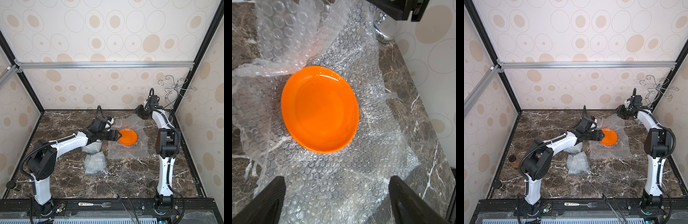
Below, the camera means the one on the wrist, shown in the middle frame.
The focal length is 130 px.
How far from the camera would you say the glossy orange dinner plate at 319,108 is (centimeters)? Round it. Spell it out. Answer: Twenty-four centimetres.
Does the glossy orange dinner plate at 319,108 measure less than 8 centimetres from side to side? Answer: No.
